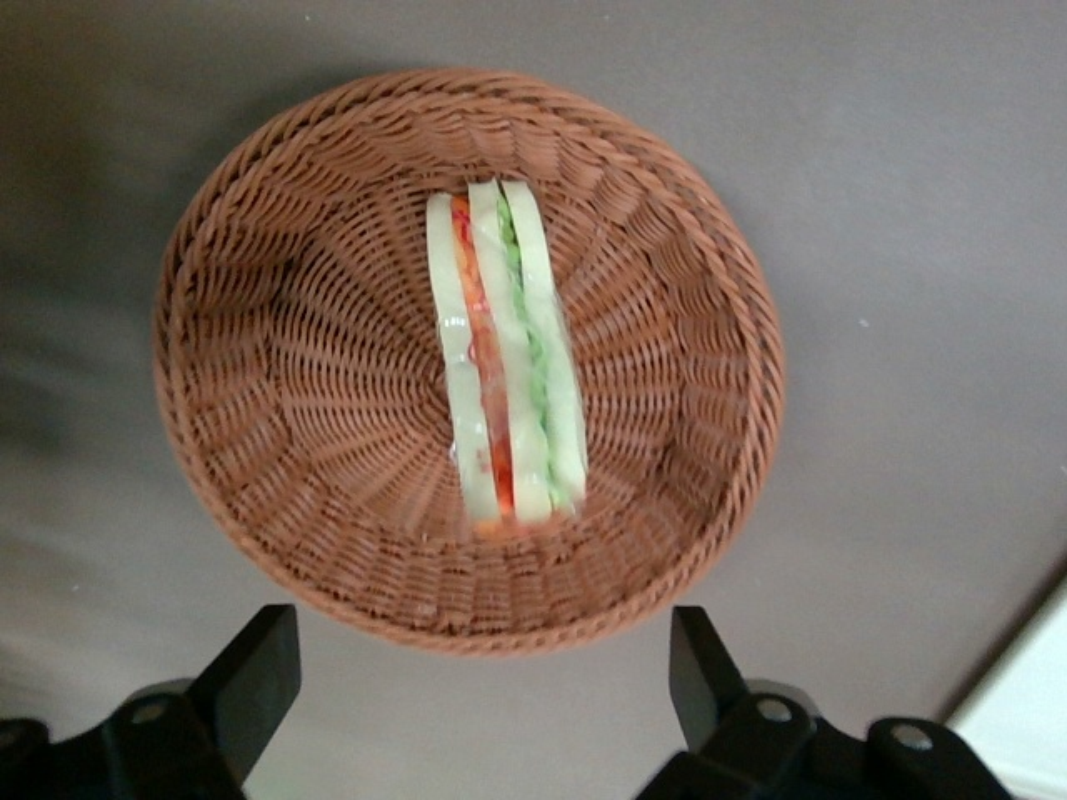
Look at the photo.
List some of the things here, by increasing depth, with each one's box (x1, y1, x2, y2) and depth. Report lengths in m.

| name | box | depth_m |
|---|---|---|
| wrapped sandwich | [427, 180, 587, 537] | 0.257 |
| brown wicker basket | [153, 68, 784, 653] | 0.339 |

